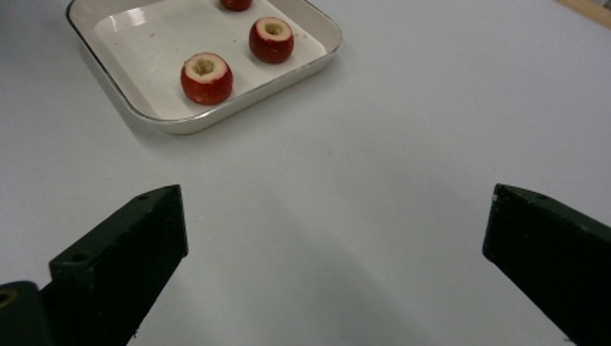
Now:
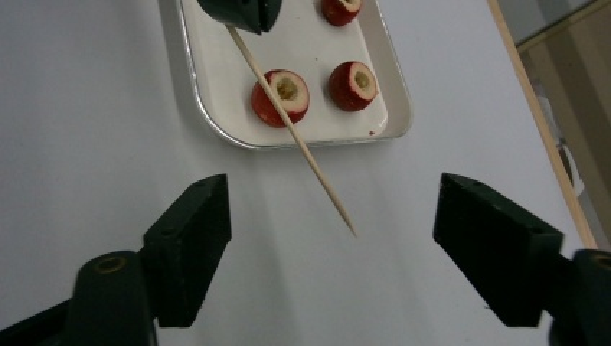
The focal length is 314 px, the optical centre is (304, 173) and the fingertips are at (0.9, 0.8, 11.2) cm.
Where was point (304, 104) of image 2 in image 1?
[224, 69]
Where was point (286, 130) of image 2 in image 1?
[227, 101]
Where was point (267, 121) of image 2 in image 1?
[204, 102]
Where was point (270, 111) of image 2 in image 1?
[197, 89]
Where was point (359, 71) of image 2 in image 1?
[267, 24]
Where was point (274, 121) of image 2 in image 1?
[208, 97]
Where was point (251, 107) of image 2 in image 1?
[187, 98]
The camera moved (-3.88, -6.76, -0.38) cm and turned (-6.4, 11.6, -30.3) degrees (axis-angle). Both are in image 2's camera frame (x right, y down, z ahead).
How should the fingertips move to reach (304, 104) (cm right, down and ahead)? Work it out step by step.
Same point in image 1: (224, 69)
Lens distortion: small
Corrected for the turn = (224, 69) rotated by (6.4, -11.6, 30.3) degrees = (231, -25)
Parallax in y = -25 − 104 = -129 px
Pixels from centre = -25 − 173 = -198 px
Depth = (focal length × move down − pixels from centre × move ahead) / parallax = (314 × (-6.76) − (-198) × (-0.38)) / (-129) = (-2122.64 − 75.24) / (-129) = -2197.88 / (-129) = 17.0 cm
Right of the camera = (x − centre x) × depth / focal length = (304 − 304) × 17.0 / 314 = 0.0 cm
Down from the camera = (y − centre y) × depth / focal length = (104 − 173) × 17.0 / 314 = -3.7 cm
Offset = (right, down, depth) − fingertips = (0.0, -3.7, 17.0) − (0.9, 0.8, 11.2) = (-0.9, -4.5, 5.8) cm
Would closing now pinch that exact spot? no
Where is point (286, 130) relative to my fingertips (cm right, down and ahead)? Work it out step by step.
Same point in image 1: (227, 101)
Lens distortion: small
Corrected for the turn = (227, 101) rotated by (6.4, -11.6, 30.3) degrees = (217, 9)
Parallax in y = 9 − 130 = -121 px
Pixels from centre = 9 − 173 = -164 px
Depth = (focal length × move down − pixels from centre × move ahead) / parallax = (314 × (-6.76) − (-164) × (-0.38)) / (-121) = (-2122.64 − 62.32) / (-121) = -2184.96 / (-121) = 18.1 cm
Right of the camera = (x − centre x) × depth / focal length = (286 − 304) × 18.1 / 314 = -1.0 cm
Down from the camera = (y − centre y) × depth / focal length = (130 − 173) × 18.1 / 314 = -2.5 cm
Offset = (right, down, depth) − fingertips = (-1.0, -2.5, 18.1) − (0.9, 0.8, 11.2) = (-1.9, -3.3, 6.9) cm
Would closing now pinch that exact spot? no
